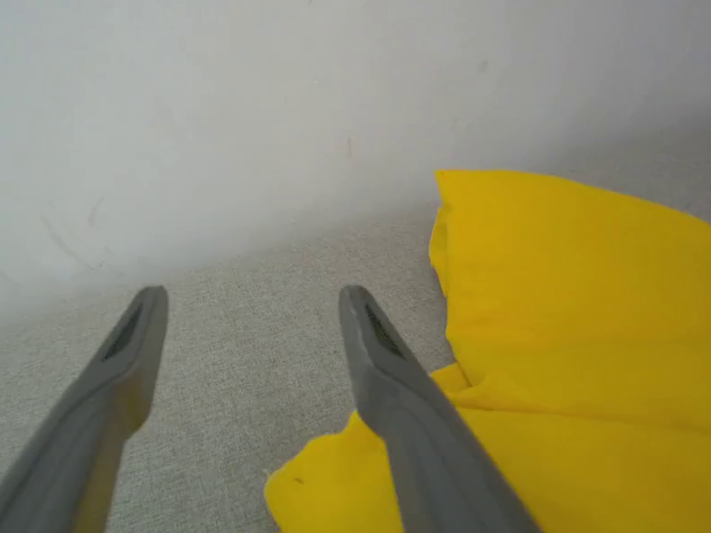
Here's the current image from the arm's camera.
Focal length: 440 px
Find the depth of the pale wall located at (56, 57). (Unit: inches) 9.8 inches
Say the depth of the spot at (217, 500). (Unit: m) 0.171 metres
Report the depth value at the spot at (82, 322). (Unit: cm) 25.5 centimetres
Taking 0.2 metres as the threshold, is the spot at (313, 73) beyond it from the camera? Yes
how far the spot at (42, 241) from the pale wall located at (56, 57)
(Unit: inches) 6.1 inches
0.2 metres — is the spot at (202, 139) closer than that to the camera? No
